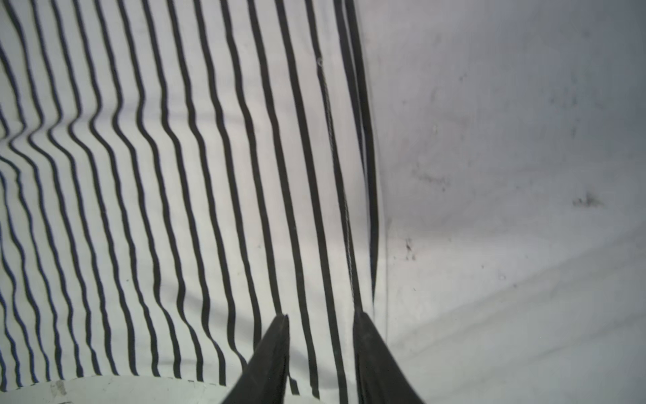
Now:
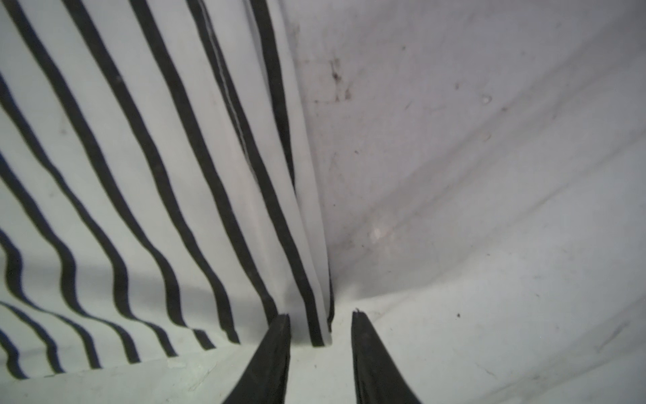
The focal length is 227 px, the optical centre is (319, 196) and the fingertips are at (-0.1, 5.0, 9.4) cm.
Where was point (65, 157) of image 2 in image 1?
[254, 258]
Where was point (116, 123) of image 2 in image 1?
[286, 249]
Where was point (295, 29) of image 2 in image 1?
[389, 220]
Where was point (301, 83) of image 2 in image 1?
[387, 246]
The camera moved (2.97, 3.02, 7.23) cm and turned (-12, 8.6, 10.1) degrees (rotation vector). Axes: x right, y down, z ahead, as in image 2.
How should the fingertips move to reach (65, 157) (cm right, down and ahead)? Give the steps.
Match in image 1: (254, 258)
Lens distortion: small
With the camera's turn undone = (254, 258) rotated by (12, -8.6, -10.1) degrees = (227, 224)
Shift in x = 227 - 65 = 162 px
Pixels from centre = 227 - 319 = -92 px
Depth = (focal length * move right - pixels from centre * move ahead) / shift = (227 * 2.97 - (-92) * 7.23) / 162 = (674.19 - (-665.16)) / 162 = 1339.35 / 162 = 8.3 cm
Right of the camera = (x - centre x) * depth / focal length = (65 - 319) * 8.3 / 227 = -9.3 cm
Down from the camera = (y - centre y) * depth / focal length = (157 - 196) * 8.3 / 227 = -1.4 cm
From the fingertips = (right, down, depth) - fingertips = (-9.3, -1.4, 8.3) - (-0.1, 5.0, 9.4) = (-9.2, -6.4, -1.1) cm
Would closing now pinch that exact spot? no
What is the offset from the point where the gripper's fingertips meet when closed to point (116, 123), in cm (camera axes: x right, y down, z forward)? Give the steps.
Match in image 1: (286, 249)
Lens distortion: small
With the camera's turn undone = (286, 249) rotated by (12, -8.6, -10.1) degrees = (258, 209)
Shift in x = 258 - 116 = 142 px
Pixels from centre = 258 - 319 = -61 px
Depth = (focal length * move right - pixels from centre * move ahead) / shift = (227 * 2.97 - (-61) * 7.23) / 142 = (674.19 - (-441.03)) / 142 = 1115.22 / 142 = 7.9 cm
Right of the camera = (x - centre x) * depth / focal length = (116 - 319) * 7.9 / 227 = -7.1 cm
Down from the camera = (y - centre y) * depth / focal length = (123 - 196) * 7.9 / 227 = -2.5 cm
From the fingertips = (right, down, depth) - fingertips = (-7.1, -2.5, 7.9) - (-0.1, 5.0, 9.4) = (-7.0, -7.5, -1.5) cm
Would closing now pinch that exact spot? no
